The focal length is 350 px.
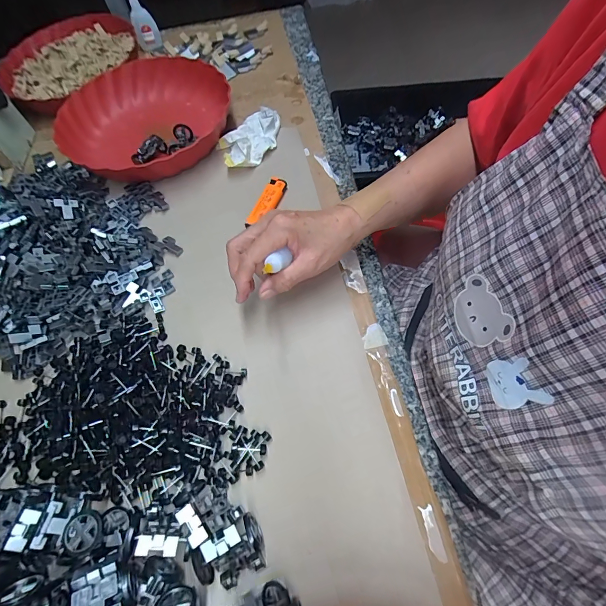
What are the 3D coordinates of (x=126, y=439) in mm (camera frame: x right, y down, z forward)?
(-152, 118, 300)

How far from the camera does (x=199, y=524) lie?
25.9cm

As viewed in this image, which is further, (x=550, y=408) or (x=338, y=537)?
(x=338, y=537)

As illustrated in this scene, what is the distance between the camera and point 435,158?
14.78 inches

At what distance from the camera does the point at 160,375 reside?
336mm

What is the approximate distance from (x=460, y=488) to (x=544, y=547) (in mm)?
75

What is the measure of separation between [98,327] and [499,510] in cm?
42.6

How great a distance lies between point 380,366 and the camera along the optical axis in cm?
33.7

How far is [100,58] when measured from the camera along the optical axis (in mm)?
614

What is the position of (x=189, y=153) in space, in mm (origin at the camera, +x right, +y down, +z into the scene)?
(-145, -191, 445)

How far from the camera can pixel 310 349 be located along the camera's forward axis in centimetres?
35.0

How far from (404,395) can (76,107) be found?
0.59 meters

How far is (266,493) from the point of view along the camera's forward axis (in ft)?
0.95

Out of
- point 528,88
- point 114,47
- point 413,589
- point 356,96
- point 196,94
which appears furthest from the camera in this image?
point 356,96

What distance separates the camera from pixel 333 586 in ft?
0.85

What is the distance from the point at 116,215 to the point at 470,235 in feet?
1.32

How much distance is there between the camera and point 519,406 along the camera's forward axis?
8.82 inches

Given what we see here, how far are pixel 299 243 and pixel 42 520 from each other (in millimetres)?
306

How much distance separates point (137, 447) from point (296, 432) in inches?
5.43

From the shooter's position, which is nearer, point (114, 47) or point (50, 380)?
point (50, 380)

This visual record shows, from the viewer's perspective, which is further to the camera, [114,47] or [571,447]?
[114,47]

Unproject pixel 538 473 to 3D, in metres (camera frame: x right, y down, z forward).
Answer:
(0.140, 0.101, 0.206)

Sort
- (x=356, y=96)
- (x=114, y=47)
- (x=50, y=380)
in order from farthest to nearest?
(x=356, y=96)
(x=114, y=47)
(x=50, y=380)
